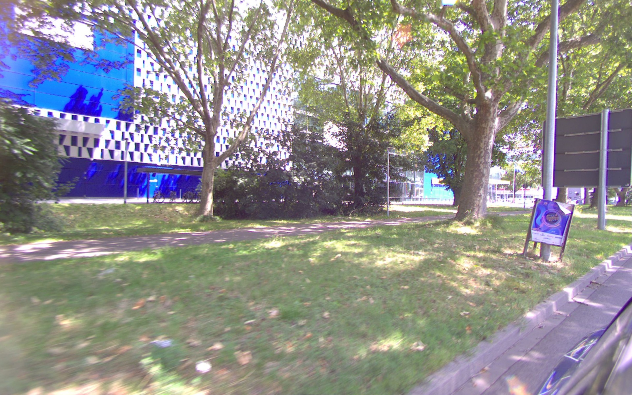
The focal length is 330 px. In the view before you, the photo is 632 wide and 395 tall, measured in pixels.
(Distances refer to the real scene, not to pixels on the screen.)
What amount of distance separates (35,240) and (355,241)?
985 cm

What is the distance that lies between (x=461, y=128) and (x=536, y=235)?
19.1ft

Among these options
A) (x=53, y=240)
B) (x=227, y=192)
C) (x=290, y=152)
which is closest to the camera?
(x=53, y=240)

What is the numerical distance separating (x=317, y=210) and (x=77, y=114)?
19680mm

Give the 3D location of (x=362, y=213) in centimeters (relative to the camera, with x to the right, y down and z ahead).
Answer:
(384, 139, 2451)

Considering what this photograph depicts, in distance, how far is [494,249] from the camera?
7121mm

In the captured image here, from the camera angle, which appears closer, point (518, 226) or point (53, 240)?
point (53, 240)

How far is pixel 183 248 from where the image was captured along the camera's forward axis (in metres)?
7.86

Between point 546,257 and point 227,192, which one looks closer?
point 546,257

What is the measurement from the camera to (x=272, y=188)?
73.1 ft

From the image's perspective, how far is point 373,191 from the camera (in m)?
25.4

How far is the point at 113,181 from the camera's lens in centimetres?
2654

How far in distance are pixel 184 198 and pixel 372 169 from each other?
15.3 meters

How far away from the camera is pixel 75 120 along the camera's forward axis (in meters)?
22.8

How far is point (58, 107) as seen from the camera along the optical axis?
2418 cm

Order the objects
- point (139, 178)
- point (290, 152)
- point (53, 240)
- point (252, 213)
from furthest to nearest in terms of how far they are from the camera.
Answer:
point (139, 178), point (252, 213), point (290, 152), point (53, 240)

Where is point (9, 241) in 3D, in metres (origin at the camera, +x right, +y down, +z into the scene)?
(-9.31, 1.40, 10.04)

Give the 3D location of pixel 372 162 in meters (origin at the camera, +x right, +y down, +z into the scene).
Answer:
(4.29, -2.11, 23.14)

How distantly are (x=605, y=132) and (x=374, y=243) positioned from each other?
43.5 ft

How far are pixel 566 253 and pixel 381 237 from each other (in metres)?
4.14

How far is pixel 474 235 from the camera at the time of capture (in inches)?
365

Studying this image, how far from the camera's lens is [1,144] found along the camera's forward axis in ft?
39.7

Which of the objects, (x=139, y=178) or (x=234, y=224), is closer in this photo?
(x=234, y=224)
